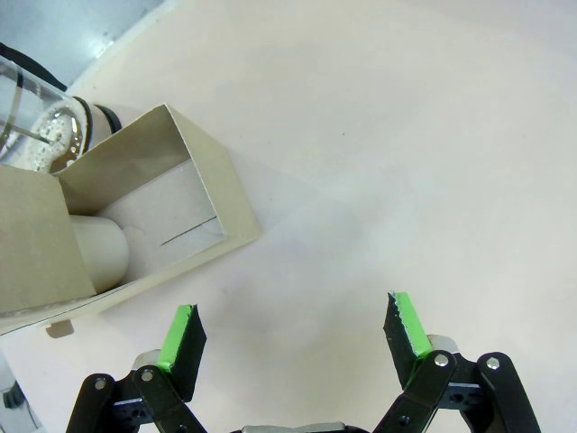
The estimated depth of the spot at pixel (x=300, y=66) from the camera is 0.253 m.
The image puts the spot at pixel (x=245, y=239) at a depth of 0.213 m.
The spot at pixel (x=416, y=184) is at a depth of 0.234 m.
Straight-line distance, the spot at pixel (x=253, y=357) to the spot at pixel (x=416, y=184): 0.183 m.
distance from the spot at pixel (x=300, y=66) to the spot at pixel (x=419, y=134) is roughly 0.113 m
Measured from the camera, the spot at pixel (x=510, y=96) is 0.227 m away.
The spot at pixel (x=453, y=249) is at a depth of 0.226 m.
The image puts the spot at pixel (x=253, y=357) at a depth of 0.240 m.
